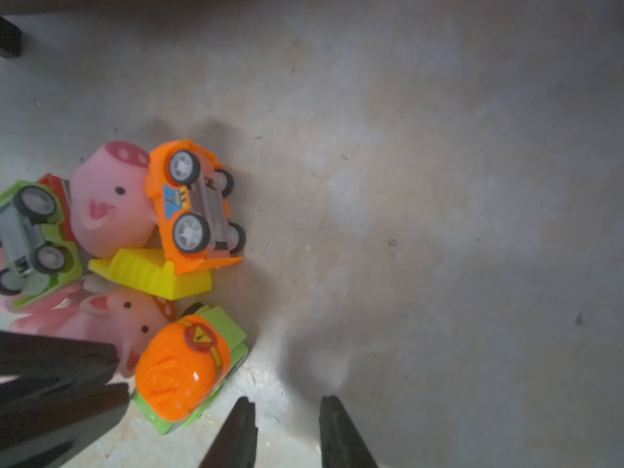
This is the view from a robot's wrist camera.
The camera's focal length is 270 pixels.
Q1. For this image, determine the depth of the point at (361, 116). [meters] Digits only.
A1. 0.103

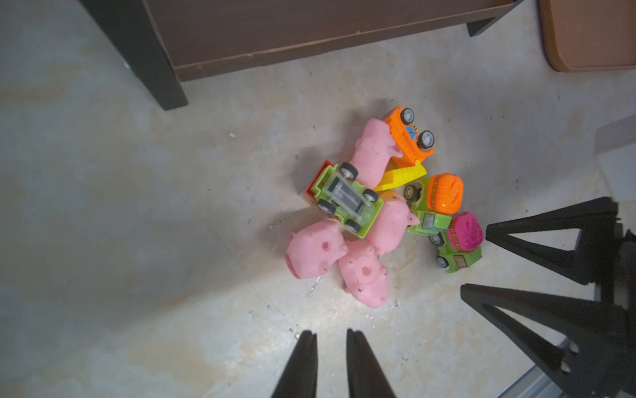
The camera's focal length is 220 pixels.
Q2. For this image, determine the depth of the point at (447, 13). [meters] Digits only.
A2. 0.164

